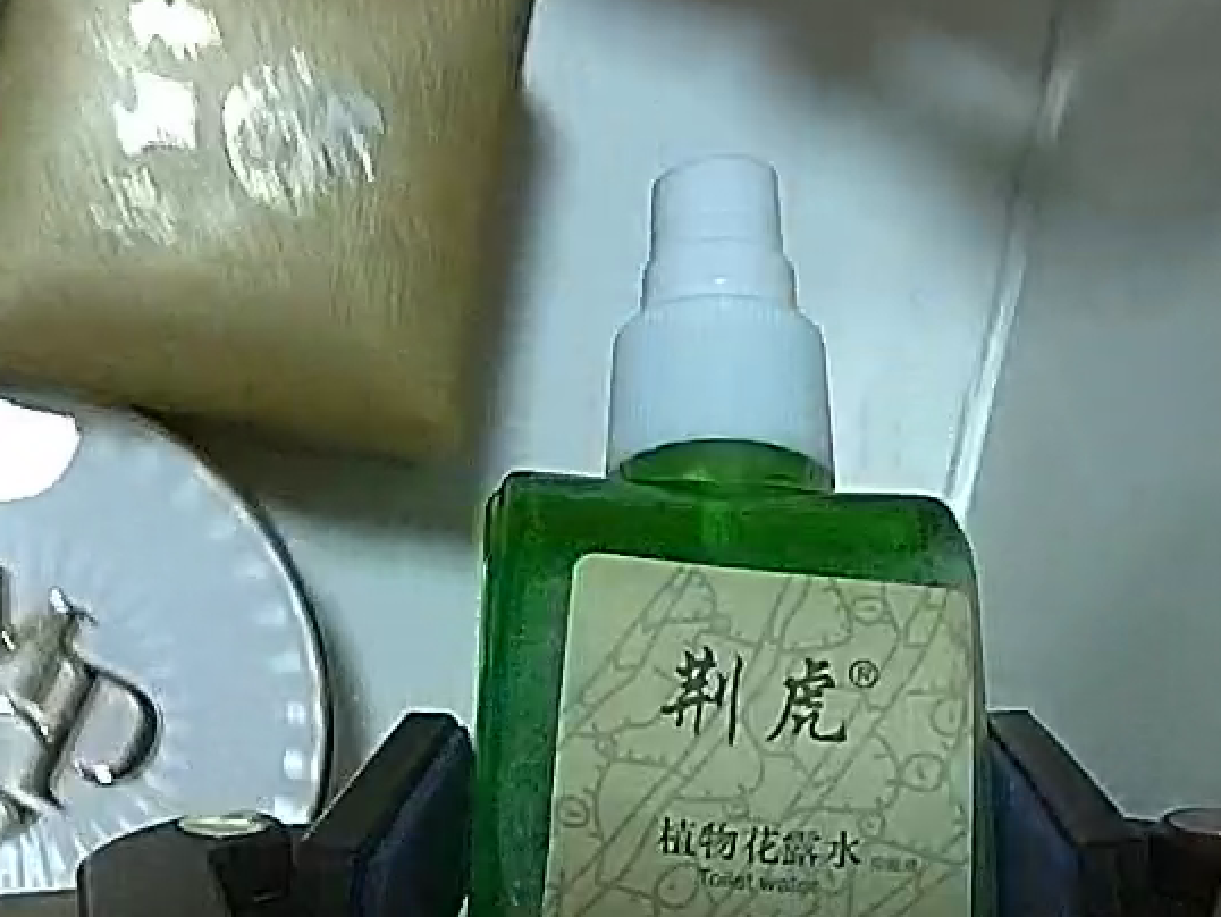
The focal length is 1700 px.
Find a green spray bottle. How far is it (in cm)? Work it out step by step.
Location: (734, 879)
Edge pixels: (480, 685), (980, 696)
Span in the image = √((980 − 480)² + (696 − 685)²) = 500 px
True span ≈ 4.2 cm
Distance = focal length × true span / span in the image = 1700 × 4.2 / 500 = 14.3 cm
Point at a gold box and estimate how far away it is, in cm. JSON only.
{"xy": [243, 141], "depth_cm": 16.0}
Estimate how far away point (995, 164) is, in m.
0.227
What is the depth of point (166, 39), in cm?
15.9
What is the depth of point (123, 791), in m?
0.166
